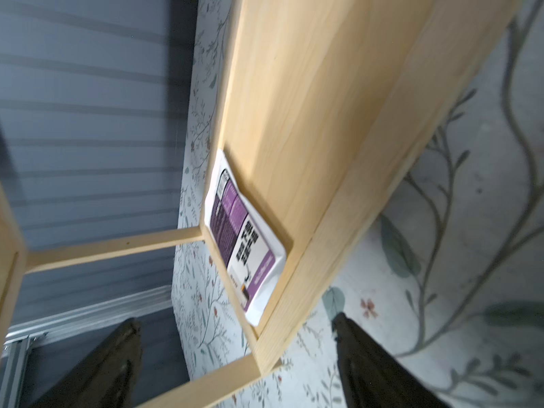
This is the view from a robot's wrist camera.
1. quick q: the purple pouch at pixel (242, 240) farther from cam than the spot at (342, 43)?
Yes
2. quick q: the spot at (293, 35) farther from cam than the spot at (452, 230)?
Yes
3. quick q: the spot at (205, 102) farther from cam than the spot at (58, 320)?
No
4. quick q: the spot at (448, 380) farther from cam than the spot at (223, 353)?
No
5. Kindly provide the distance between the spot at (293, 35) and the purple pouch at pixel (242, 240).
0.148 m
